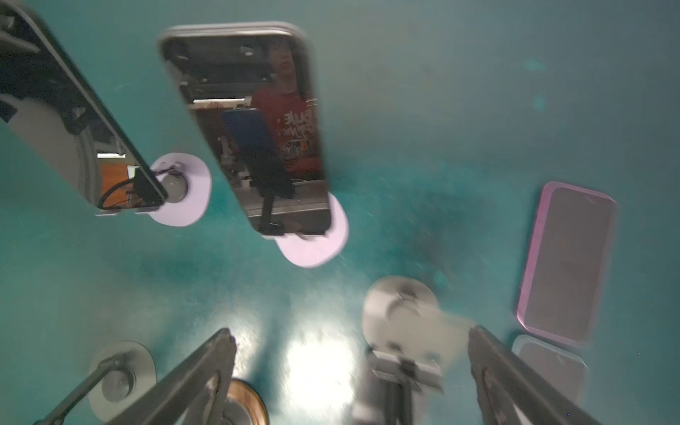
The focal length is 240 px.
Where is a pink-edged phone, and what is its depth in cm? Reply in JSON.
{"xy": [563, 279], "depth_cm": 25.5}
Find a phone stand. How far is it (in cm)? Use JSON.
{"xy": [185, 179], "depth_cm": 29.0}
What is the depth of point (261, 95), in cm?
12.5
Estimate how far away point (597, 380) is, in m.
0.245
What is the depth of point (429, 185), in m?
0.274
